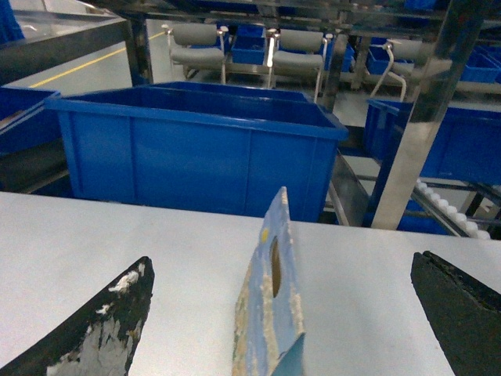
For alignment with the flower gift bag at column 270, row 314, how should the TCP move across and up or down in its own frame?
Left: 0 cm, then down: 9 cm
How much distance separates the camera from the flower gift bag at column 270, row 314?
19 cm
